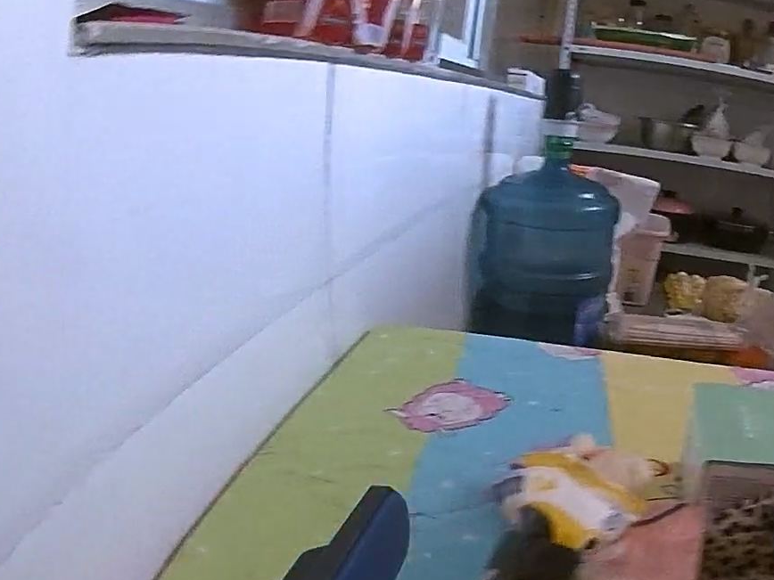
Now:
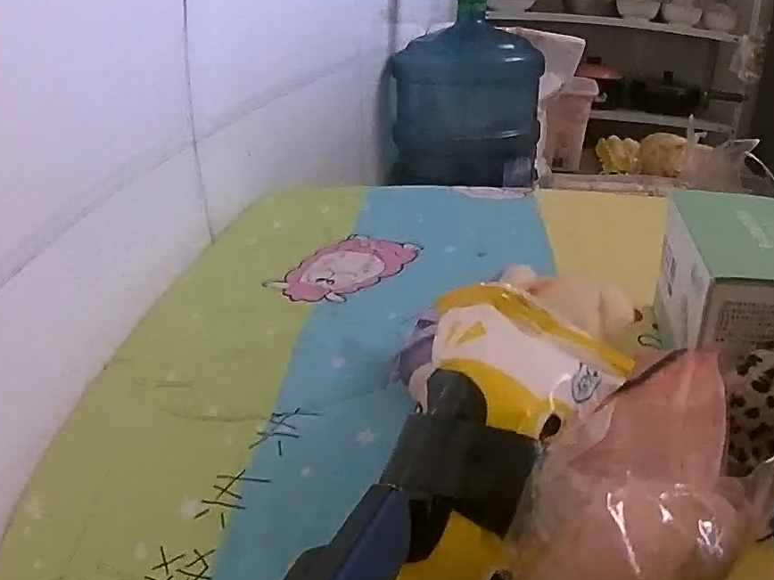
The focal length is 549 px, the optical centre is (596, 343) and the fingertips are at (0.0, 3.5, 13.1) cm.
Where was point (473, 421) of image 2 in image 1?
[544, 538]
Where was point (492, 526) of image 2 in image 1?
out of view
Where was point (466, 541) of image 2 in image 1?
out of view
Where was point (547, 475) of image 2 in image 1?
[585, 571]
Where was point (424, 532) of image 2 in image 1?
out of view
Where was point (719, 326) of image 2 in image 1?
[708, 490]
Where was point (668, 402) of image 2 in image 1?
[664, 537]
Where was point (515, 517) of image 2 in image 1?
out of view
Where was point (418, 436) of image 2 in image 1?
[510, 543]
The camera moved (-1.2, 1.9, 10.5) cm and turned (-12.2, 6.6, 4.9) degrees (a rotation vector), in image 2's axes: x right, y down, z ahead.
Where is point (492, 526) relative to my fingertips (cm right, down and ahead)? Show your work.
Match in image 1: out of view, so can't triangulate
Estimated depth ≈ 12.0 cm
Right of the camera ≈ -2.4 cm
Down from the camera ≈ 4.2 cm
From the fingertips = (right, down, depth) - fingertips = (-2.4, 4.2, 12.0) - (0.0, 3.5, 13.1) = (-2.4, 0.7, -1.1) cm
Between the fingers? maybe
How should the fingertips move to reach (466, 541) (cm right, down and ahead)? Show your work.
Match in image 1: out of view, so can't triangulate
Estimated depth ≈ 11.6 cm
Right of the camera ≈ -2.9 cm
Down from the camera ≈ 4.5 cm
From the fingertips = (right, down, depth) - fingertips = (-2.9, 4.5, 11.6) - (0.0, 3.5, 13.1) = (-2.9, 1.0, -1.5) cm
Between the fingers? maybe
